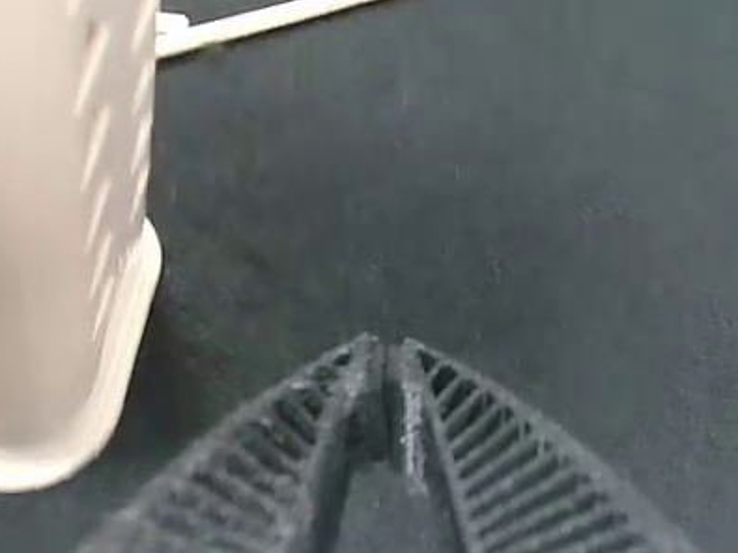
Question: How far does the camera sit from the point at (301, 324)? Roughly is fine.
Answer: 0.21 m

Question: Camera-to-single chopstick at (326, 2) range? Roughly is fine.
Answer: 0.27 m

Question: Estimate the camera's range to the point at (578, 344). Roughly is fine.
Answer: 0.22 m

Question: Checking: how far is the point at (552, 499) from my camera right now? Roughly is fine.
Answer: 0.09 m

Question: What's the depth of the point at (426, 327) in this frame? Roughly is fine.
Answer: 0.21 m

Question: Range to the point at (318, 27)? Roughly is fine.
Answer: 0.26 m

